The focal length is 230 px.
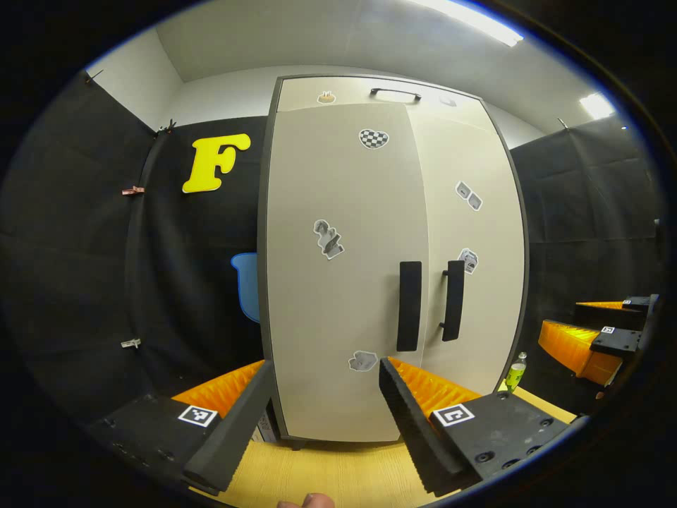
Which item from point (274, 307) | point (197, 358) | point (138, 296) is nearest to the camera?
point (274, 307)

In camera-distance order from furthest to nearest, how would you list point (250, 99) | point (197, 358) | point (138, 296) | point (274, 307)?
1. point (250, 99)
2. point (197, 358)
3. point (138, 296)
4. point (274, 307)

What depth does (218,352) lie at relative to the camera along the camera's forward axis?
2.604 ft

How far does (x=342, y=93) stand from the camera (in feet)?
1.263

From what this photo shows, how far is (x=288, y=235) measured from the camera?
35.9 centimetres

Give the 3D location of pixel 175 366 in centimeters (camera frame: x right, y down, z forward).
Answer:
(-73.8, 58.9, 70.8)

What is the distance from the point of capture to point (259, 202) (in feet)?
1.205

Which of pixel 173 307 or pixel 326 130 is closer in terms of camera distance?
pixel 326 130

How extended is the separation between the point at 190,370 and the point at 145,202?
892 mm

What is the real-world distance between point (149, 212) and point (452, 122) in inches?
44.43

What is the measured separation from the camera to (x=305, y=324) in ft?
1.163

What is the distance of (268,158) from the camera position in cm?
36.9

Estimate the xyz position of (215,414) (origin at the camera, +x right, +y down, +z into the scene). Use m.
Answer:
(-0.051, 0.078, 0.062)

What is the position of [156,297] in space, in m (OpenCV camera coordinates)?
(-0.767, 0.208, 0.711)

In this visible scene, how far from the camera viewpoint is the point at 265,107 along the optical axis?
3.060ft

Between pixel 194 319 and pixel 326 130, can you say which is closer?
pixel 326 130

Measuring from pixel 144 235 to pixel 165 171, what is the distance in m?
0.347

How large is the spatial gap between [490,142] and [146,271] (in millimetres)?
1257

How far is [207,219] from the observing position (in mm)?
811

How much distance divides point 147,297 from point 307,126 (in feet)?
3.108

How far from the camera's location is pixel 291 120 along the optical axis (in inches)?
14.57

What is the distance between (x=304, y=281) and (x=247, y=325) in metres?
0.651

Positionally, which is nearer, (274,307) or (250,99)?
(274,307)
